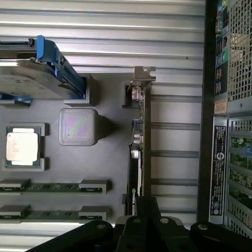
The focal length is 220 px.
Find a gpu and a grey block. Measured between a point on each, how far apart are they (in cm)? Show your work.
Gpu: pixel (137, 146), depth: about 23.7 cm
Grey block: pixel (77, 126), depth: about 16.7 cm
Difference across the image: about 5.3 cm
Depth difference = 23.7 - 16.7 = 7.0 cm
Distance = sqrt(difference across the image^2 + depth difference^2) = sqrt(5.3^2 + 7.0^2) = 8.8 cm
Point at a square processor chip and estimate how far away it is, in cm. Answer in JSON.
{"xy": [22, 146], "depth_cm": 29.1}
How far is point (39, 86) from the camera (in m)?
0.227
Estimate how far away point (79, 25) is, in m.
0.321
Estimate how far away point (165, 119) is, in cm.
31.5
